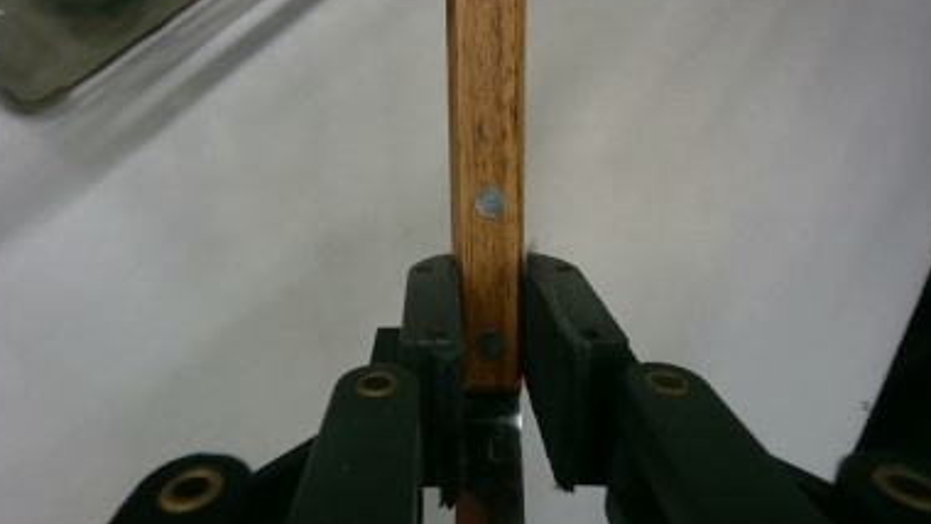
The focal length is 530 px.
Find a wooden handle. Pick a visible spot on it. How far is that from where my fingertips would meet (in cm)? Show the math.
Where the fingertips would meet: pixel (490, 297), depth ≈ 11.4 cm
Wooden handle: pixel (501, 94), depth ≈ 8.7 cm
Forward = object depth - fingertip depth = 8.7 - 11.4 = -2.7 cm
Right of the fingertips ≈ 0.0 cm
Down from the fingertips ≈ -3.5 cm
Distance = √(forward² + right² + down²) = √((-2.7)² + 0.0² + (-3.5)²) = 4.4 cm
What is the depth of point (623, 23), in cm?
19.5
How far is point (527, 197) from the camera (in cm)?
16.7
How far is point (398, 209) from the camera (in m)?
0.16
